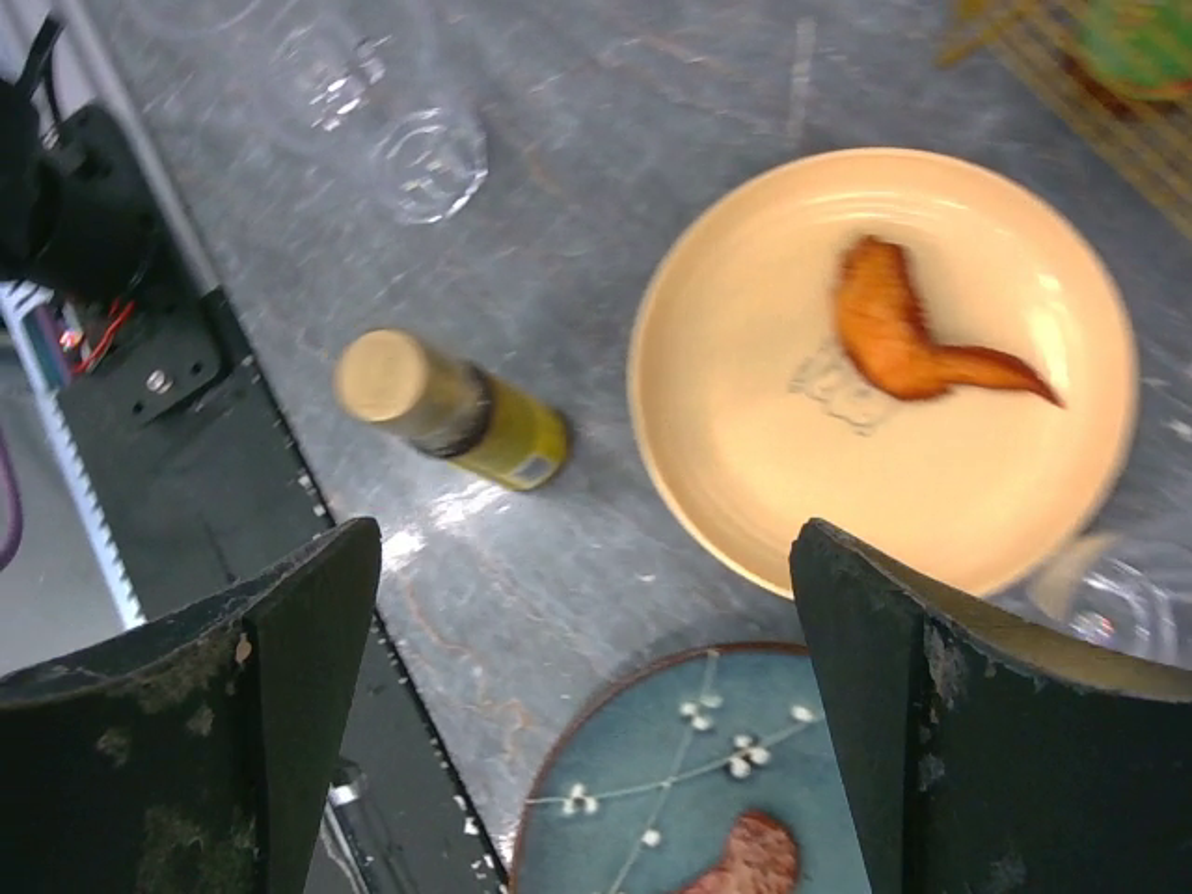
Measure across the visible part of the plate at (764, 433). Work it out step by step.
Real size ≈ 20.2 cm
Opposite edges: (628, 372), (1137, 372)
Apparent size = 1137 - 628 = 509 px
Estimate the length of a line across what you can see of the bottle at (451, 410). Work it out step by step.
Real size ≈ 3.3 cm
Opposite edges: (430, 454), (474, 366)
Apparent size = sqrt((474 - 430)^2 + (454 - 366)^2) = 98 px
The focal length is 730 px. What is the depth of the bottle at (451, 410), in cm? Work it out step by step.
Depth = focal length * real size / apparent size = 730 * 3.3 / 98 = 24.6 cm
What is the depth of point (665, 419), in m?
0.33
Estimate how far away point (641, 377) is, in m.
0.32
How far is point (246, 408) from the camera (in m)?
0.39
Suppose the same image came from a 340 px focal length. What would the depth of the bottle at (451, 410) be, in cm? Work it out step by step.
Depth = focal length * real size / apparent size = 340 * 3.3 / 98 = 11.4 cm
